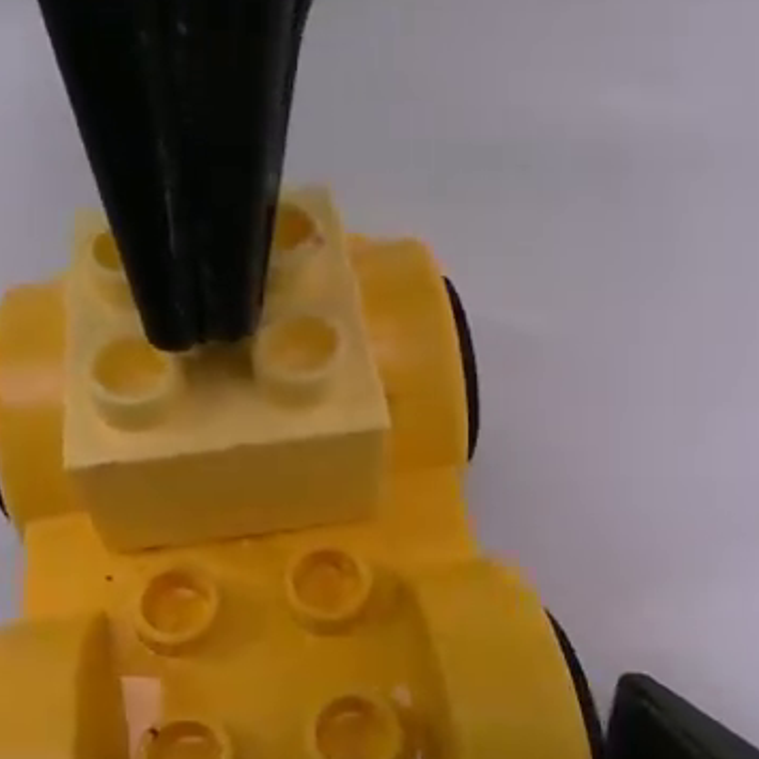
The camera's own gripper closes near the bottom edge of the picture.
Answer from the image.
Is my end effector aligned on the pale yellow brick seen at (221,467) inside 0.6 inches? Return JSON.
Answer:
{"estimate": false}
